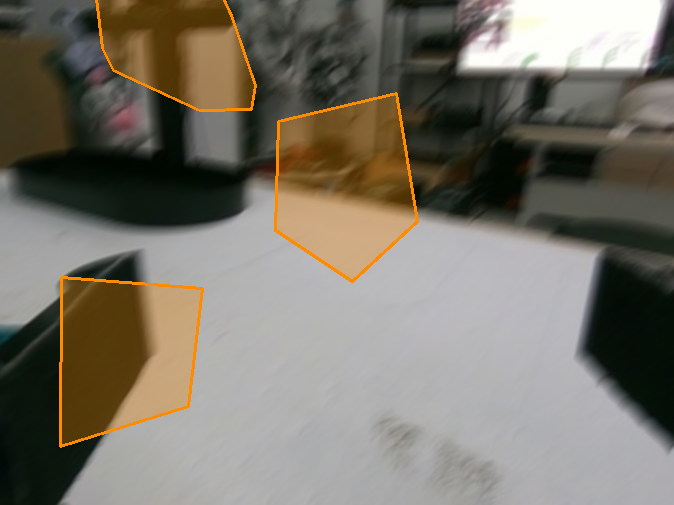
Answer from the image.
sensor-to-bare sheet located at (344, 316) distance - 0.27 m
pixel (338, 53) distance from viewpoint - 3.07 m
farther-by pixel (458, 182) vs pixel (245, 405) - 2.49 m
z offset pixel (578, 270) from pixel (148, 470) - 0.19 m
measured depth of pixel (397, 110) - 3.34 m
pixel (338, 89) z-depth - 3.01 m
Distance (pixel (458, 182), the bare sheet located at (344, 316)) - 2.56 m
